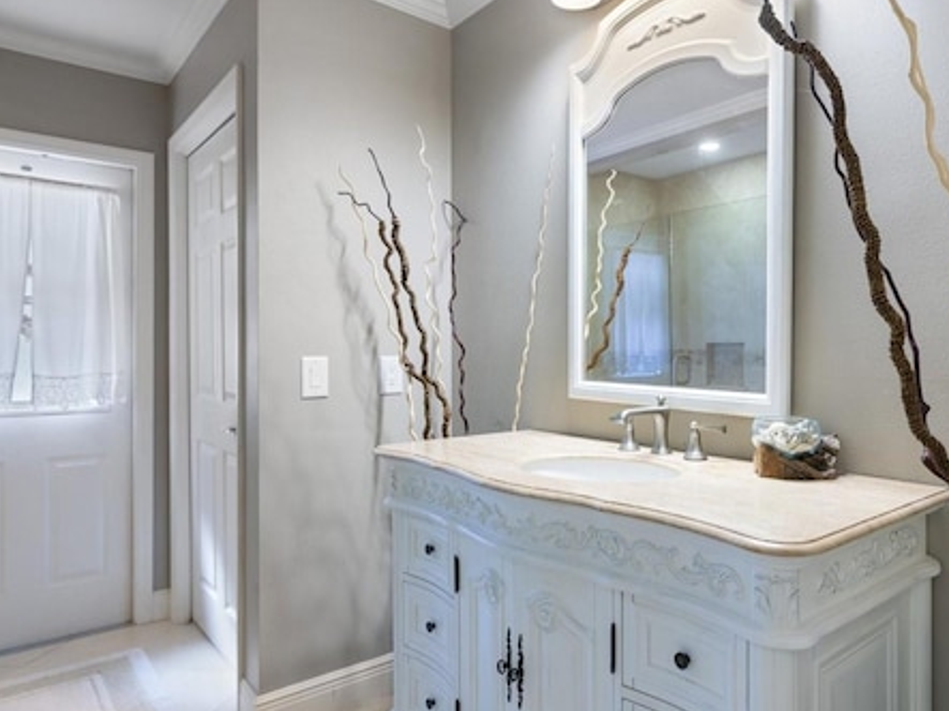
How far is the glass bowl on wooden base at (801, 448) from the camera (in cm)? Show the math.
Opposite edges: (753, 447), (840, 447)
Physical span ≈ 17.4 cm
Apparent span = 840 - 753 = 87 px
Focal length ≈ 660 px
Depth = focal length · physical span / apparent span = 660 · 17.4 / 87 = 132.0 cm
